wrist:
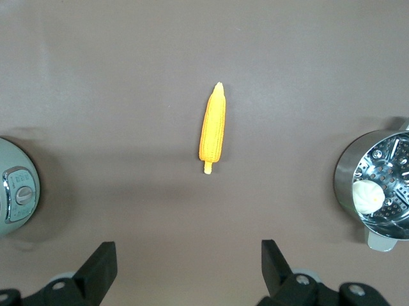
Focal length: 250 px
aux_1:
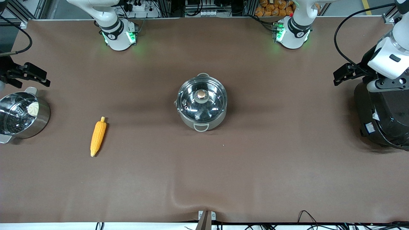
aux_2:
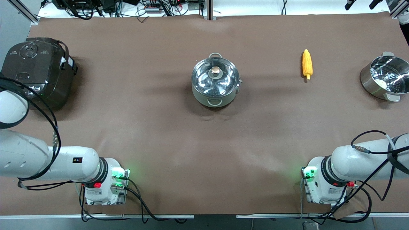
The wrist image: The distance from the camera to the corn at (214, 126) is 545 mm.
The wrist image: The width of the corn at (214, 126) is 50 mm.
